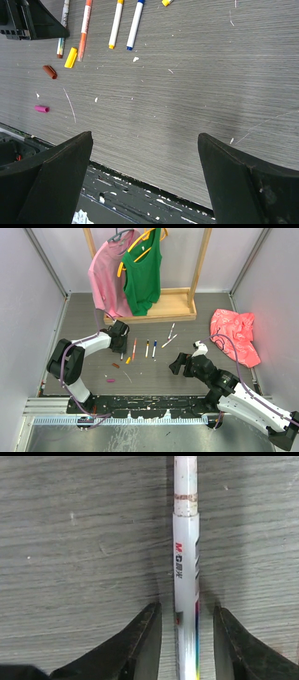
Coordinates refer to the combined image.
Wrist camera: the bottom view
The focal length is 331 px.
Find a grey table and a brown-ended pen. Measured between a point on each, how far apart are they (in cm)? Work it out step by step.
Grey table: pixel (22, 497), depth: about 12.3 cm
Brown-ended pen: pixel (186, 564), depth: about 12.9 cm
Offset in the image plane: about 6.7 cm
Depth offset = 12.9 - 12.3 = 0.6 cm
Straight-line distance = sqrt(offset in the image plane^2 + depth offset^2) = sqrt(6.7^2 + 0.6^2) = 6.7 cm
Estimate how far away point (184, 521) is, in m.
0.121
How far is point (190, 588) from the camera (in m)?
0.135
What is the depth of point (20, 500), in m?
0.123
